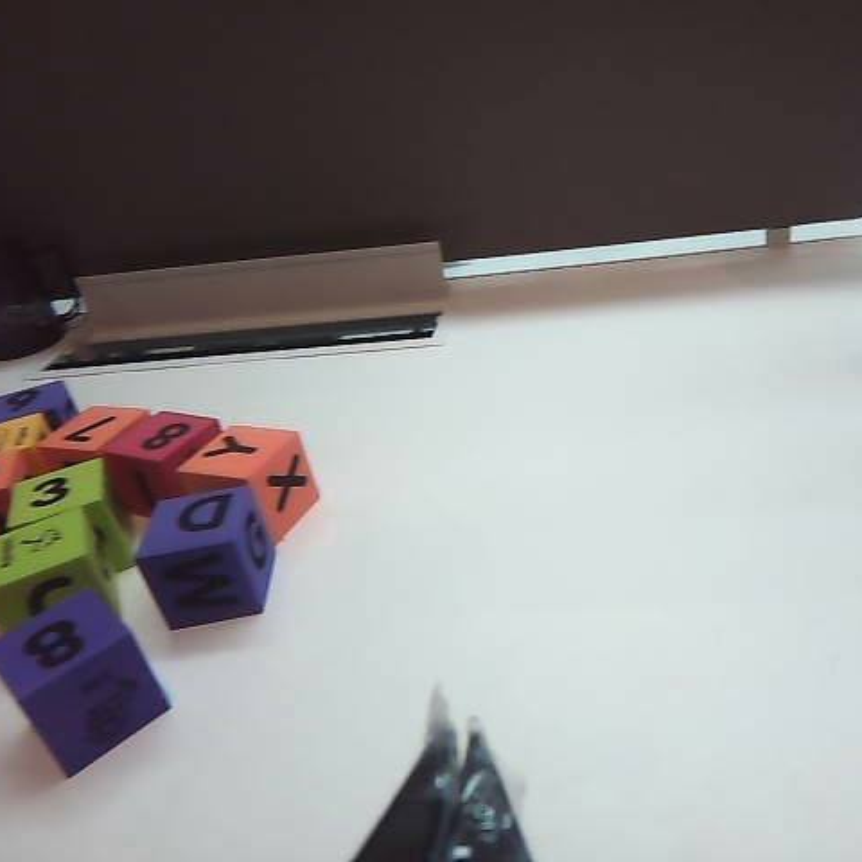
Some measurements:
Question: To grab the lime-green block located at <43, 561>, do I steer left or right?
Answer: left

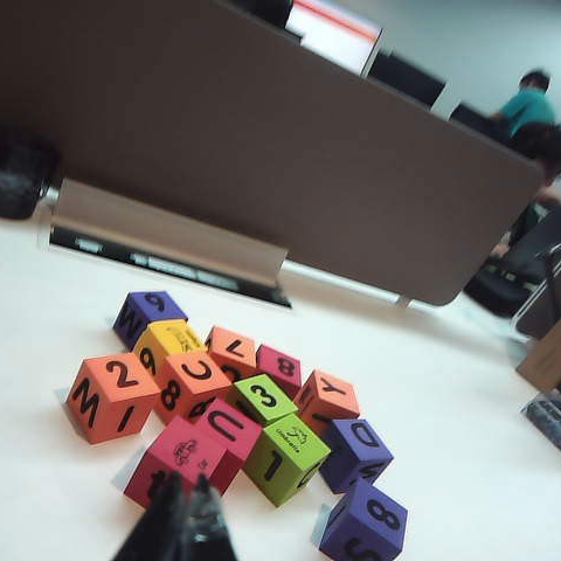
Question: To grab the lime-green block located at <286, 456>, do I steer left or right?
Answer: right

